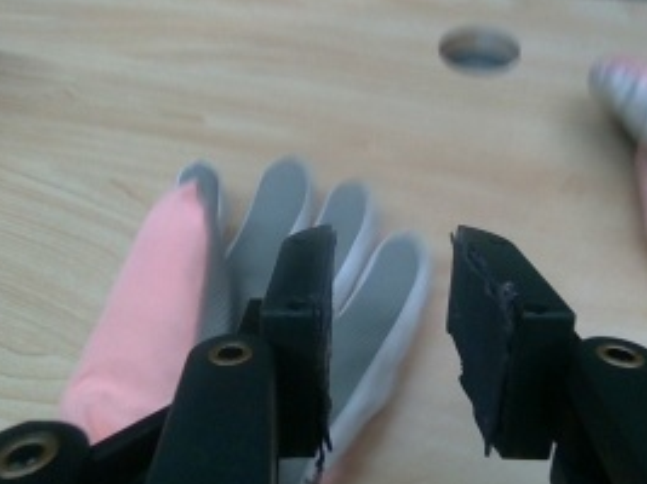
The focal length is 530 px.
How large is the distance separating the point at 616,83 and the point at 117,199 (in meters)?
0.245

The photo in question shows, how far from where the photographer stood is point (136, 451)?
0.221 ft

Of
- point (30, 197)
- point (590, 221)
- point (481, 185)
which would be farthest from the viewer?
point (30, 197)

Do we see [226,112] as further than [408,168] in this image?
Yes

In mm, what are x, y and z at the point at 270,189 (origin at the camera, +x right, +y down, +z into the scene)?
(-22, -22, 224)

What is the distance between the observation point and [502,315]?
7.6 cm

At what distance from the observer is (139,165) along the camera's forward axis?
0.288 meters

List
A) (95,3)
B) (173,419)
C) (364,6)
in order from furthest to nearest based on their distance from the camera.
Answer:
(95,3) → (364,6) → (173,419)

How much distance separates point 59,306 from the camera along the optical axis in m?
0.236

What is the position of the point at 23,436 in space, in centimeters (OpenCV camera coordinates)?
(-3.4, 2.2, 6.1)

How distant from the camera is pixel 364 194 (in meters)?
0.219

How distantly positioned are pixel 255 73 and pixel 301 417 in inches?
11.33

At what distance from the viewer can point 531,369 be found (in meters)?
0.073

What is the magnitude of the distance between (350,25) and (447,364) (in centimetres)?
24.9

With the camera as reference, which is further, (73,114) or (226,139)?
(73,114)

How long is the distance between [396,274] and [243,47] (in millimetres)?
222

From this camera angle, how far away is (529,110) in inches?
11.28

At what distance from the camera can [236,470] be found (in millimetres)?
53

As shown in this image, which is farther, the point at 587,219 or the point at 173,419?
the point at 587,219

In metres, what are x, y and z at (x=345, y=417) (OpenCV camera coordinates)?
(0.007, 0.057, 0.168)

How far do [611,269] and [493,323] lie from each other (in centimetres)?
17.0

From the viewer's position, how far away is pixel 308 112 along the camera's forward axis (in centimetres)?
30.2

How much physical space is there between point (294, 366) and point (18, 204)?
258mm
